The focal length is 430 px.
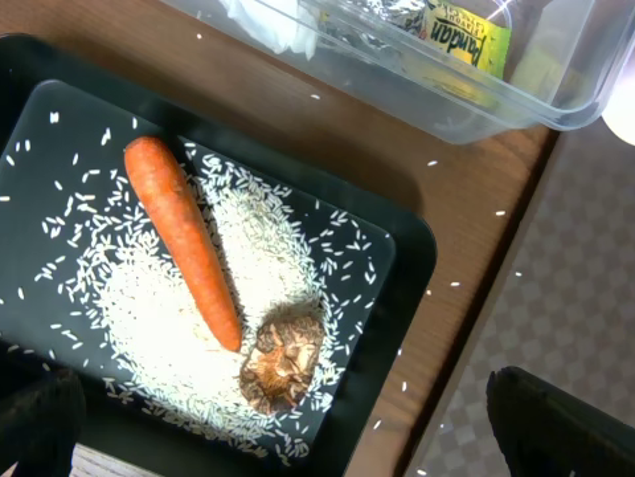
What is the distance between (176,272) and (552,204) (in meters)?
0.25

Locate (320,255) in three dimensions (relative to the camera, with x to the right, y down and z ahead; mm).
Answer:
(2, 11, 276)

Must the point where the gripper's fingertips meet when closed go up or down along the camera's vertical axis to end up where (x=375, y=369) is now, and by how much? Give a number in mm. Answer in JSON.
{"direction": "down", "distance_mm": 45}

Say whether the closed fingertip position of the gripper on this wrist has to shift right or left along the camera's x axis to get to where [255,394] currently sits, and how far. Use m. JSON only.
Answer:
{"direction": "left", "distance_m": 0.029}

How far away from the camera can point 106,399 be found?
25.5cm

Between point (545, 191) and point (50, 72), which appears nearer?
point (50, 72)

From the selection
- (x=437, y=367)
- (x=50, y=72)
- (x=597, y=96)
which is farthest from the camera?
(x=437, y=367)

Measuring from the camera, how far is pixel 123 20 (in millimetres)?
259

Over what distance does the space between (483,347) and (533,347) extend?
36mm

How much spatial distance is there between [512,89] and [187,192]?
0.17 meters

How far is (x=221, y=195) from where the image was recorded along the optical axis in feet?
0.87

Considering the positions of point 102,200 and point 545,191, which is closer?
point 102,200

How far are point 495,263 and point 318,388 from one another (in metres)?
0.14

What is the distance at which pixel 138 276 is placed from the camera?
0.26m

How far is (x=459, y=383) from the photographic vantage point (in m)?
0.29

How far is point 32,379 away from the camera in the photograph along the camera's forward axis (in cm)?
24.6

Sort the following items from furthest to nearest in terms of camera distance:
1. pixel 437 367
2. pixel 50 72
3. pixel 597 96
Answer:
pixel 437 367 → pixel 50 72 → pixel 597 96

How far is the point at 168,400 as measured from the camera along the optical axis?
0.858ft

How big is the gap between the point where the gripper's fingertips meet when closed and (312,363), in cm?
16.4

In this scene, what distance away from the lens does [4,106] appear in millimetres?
234

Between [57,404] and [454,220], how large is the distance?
0.853 ft

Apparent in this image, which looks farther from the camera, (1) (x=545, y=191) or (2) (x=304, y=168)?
(1) (x=545, y=191)

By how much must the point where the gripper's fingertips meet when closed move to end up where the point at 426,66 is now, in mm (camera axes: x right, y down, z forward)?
(58, -113, 106)

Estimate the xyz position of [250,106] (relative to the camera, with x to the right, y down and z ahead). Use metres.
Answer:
(-0.043, -0.084, 0.272)

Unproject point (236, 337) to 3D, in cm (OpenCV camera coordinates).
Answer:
(-4.9, 5.9, 25.4)

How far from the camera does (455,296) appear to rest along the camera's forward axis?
0.29m

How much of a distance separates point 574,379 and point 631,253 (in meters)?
0.10
